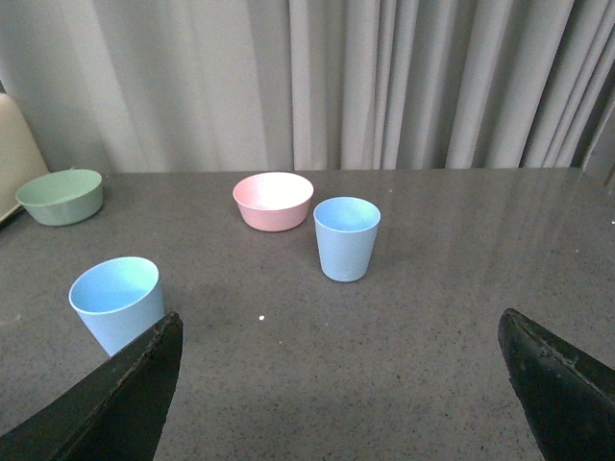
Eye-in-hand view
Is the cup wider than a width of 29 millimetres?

Yes

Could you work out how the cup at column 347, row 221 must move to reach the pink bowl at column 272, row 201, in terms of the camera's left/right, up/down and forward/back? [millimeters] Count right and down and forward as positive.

(-108, -38, +146)

